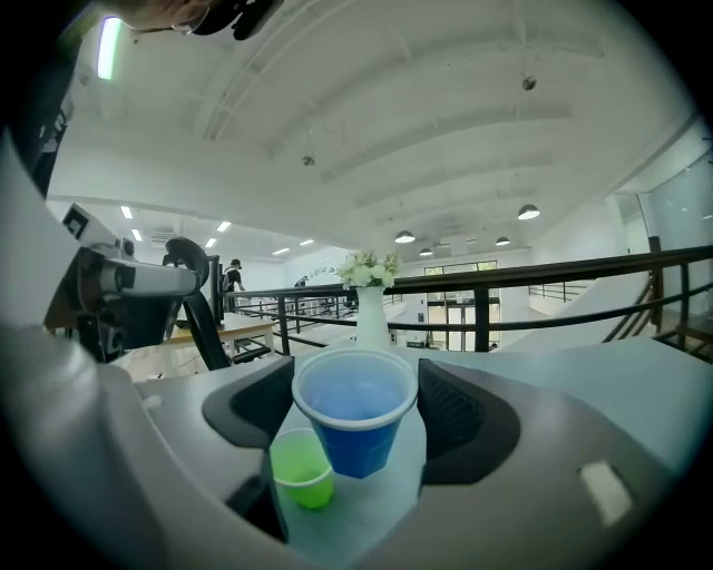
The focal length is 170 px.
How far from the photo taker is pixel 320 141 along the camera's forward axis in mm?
2563

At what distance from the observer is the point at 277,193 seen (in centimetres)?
313.6

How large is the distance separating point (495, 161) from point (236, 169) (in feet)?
17.491

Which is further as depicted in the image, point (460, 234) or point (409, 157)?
point (460, 234)

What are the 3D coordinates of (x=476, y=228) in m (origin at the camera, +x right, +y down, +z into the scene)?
(4.219, -1.815, 5.185)

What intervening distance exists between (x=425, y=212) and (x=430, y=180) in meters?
1.386

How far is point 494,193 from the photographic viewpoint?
3.754m

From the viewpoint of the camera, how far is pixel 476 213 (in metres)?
4.710

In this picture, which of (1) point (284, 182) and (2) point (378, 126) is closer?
(2) point (378, 126)

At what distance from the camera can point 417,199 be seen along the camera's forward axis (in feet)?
15.092

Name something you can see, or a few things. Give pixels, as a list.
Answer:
- tapered blue cup (357,434)

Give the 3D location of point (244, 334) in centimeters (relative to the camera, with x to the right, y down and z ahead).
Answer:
(-78.5, 38.2, 101.5)

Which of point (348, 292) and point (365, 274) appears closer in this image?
point (365, 274)

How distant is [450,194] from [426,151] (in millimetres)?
1791

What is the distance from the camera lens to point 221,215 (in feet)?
7.481

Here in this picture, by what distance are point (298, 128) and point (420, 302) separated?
775.8 centimetres

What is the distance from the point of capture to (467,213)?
4796 mm

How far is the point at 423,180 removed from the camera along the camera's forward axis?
384.3cm
